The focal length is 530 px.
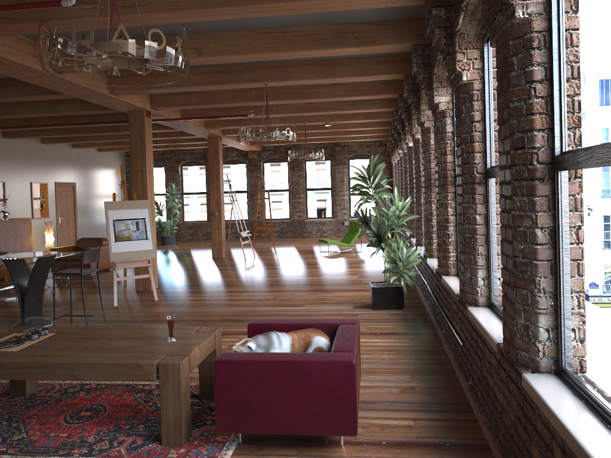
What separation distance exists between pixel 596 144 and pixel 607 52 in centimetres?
35

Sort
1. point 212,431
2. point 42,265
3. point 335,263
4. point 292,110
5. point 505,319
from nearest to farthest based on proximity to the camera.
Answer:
point 505,319 → point 212,431 → point 42,265 → point 292,110 → point 335,263

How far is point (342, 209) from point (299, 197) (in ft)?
4.96

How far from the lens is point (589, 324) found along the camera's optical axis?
217 cm

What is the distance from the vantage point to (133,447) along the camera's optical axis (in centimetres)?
334

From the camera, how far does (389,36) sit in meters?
5.58

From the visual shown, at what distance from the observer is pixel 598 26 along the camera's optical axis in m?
2.06

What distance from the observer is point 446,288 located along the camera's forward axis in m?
5.21

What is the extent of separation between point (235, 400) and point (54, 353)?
54.5 inches

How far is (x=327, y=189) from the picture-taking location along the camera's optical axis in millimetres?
18056

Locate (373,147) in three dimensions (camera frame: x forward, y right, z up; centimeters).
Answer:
(1764, 228, 190)

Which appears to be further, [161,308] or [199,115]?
[199,115]

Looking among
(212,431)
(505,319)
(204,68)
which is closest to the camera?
(505,319)

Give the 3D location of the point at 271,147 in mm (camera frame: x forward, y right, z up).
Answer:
(18060, -1152, 1969)

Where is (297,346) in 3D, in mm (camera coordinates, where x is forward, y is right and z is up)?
(3681, -56, -991)

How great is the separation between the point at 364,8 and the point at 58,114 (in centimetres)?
689

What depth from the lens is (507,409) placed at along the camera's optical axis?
288 cm

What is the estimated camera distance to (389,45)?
5590 mm

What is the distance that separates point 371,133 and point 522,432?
478 inches

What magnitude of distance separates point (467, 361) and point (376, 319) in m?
2.46

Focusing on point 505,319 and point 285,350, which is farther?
point 285,350

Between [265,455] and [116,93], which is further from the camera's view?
[116,93]

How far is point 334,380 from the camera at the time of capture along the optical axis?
3.11 m
